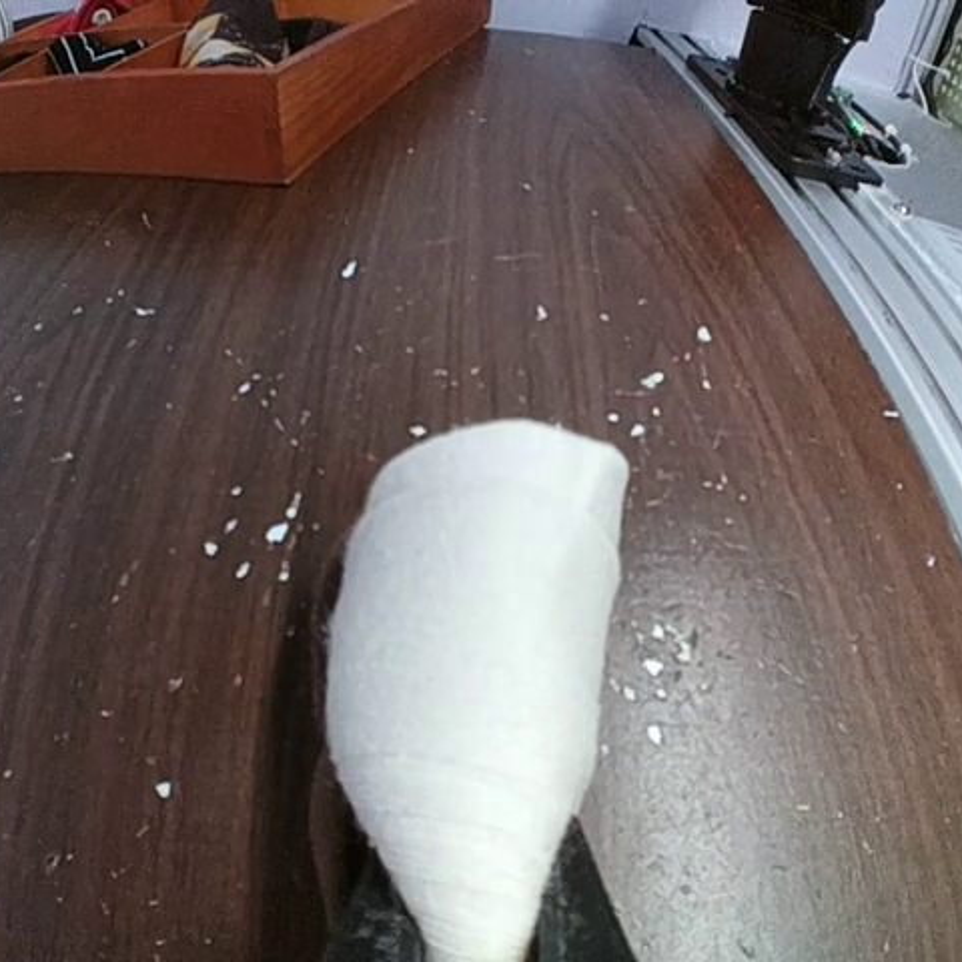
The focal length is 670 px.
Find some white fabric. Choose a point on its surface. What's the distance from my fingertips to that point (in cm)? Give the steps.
Where the fingertips would meet: at (479, 844), depth ≈ 9.3 cm
White fabric: at (469, 620), depth ≈ 8.4 cm
Ahead = object depth - fingertip depth = 8.4 - 9.3 = -0.9 cm
Right of the fingertips ≈ -0.1 cm
Down from the fingertips ≈ -3.7 cm
Total distance = √(ahead² + right² + down²) = √((-0.9)² + (-0.1)² + (-3.7)²) = 3.8 cm
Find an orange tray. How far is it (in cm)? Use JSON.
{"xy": [159, 119], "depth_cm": 22.7}
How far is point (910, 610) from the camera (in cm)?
14.5
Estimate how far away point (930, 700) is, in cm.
13.0
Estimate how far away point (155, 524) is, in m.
0.145
